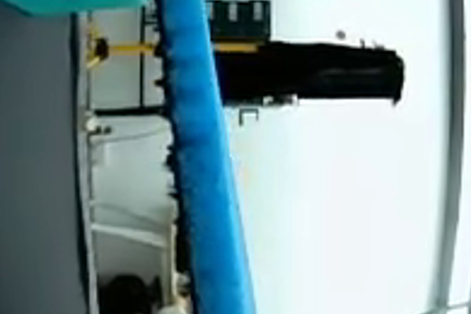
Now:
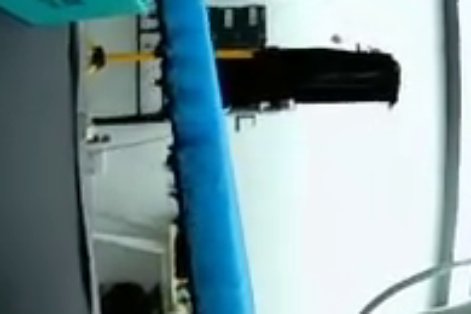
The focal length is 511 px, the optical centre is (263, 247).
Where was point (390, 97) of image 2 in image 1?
[393, 94]
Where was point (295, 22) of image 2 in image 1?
[300, 17]
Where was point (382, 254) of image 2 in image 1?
[386, 252]
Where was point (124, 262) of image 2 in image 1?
[125, 254]
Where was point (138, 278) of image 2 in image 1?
[139, 271]
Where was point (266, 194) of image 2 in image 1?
[268, 189]
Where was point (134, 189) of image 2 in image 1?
[136, 181]
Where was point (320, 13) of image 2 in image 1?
[325, 8]
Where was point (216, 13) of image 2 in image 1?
[220, 6]
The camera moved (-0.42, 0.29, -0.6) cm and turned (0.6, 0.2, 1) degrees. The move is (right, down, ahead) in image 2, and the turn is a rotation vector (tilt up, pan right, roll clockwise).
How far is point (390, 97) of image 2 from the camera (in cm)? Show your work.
Same point in image 1: (393, 94)
Lens distortion: too large to triangulate
Depth ≈ 226.5 cm
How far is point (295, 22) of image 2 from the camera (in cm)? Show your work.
Same point in image 1: (300, 17)
Lens distortion: too large to triangulate
Depth ≈ 293.7 cm
